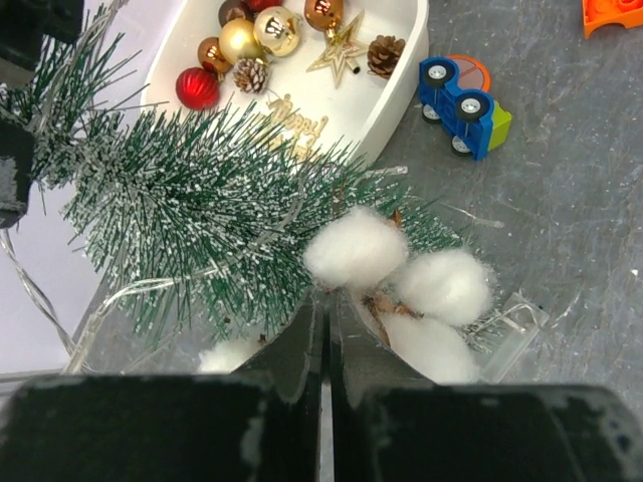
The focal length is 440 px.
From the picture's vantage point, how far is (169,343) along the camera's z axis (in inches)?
23.06

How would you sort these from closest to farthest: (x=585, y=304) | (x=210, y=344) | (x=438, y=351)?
(x=438, y=351) < (x=585, y=304) < (x=210, y=344)

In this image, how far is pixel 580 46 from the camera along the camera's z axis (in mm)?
372

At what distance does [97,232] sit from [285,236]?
0.066 m

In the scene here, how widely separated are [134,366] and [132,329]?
0.172ft

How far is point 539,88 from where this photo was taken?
385 mm

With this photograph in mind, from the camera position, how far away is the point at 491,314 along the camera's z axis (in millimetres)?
374

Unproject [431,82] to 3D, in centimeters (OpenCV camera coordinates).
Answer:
(9.8, -14.1, 38.4)

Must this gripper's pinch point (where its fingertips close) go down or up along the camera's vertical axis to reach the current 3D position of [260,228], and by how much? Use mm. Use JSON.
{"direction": "up", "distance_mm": 24}

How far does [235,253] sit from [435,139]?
0.325 metres

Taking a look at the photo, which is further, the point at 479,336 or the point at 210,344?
the point at 210,344

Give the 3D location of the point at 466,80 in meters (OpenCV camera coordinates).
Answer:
(0.129, -0.142, 0.382)

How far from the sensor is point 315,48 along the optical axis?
53.4 centimetres

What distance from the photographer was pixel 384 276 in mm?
151

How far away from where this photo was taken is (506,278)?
37.4 centimetres

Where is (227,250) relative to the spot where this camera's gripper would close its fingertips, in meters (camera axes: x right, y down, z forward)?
(-0.037, -0.015, 0.012)

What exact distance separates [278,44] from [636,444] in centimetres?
56.4

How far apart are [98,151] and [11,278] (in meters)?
0.593

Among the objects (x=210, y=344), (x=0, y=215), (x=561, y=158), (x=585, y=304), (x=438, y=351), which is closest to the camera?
(x=0, y=215)

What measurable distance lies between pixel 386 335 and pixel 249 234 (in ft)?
0.204

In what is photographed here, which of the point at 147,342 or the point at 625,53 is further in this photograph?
the point at 147,342

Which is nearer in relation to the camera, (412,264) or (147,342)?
(412,264)

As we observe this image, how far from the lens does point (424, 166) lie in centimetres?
43.4

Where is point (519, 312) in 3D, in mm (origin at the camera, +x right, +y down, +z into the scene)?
(169, 61, 363)

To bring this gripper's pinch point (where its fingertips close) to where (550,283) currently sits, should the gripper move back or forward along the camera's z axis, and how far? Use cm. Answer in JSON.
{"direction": "forward", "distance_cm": 20.5}

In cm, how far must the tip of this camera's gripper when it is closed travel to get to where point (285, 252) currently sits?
3.3

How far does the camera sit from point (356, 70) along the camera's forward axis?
49.0 cm
